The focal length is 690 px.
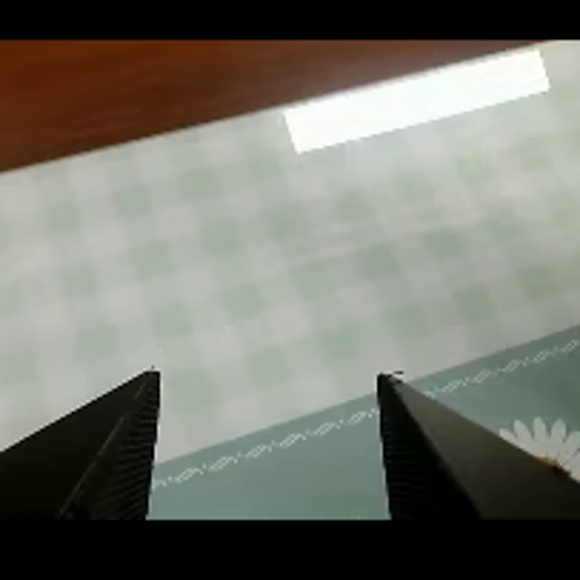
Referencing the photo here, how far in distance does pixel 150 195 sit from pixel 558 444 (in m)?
0.498

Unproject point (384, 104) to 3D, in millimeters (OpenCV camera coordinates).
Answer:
(115, -226, 838)

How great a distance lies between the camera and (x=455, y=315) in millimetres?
726

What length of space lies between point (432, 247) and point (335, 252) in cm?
10.8

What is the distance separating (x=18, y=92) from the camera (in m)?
0.805

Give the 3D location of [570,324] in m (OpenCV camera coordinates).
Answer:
(0.296, 0.036, 0.732)

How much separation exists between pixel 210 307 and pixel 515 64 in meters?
0.510

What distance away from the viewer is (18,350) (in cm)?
67.7

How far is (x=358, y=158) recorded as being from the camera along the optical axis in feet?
2.629

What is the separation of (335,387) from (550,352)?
9.02 inches

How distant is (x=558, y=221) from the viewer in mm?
784

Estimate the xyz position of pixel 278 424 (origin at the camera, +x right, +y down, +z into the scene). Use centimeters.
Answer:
(-1.1, 13.0, 66.6)

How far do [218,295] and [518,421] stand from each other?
0.328 m

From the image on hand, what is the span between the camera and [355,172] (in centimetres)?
79.2

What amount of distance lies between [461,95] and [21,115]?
0.529m

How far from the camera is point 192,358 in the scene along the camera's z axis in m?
0.687

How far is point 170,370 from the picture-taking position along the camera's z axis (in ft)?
2.231

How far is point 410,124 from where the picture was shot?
0.828 m
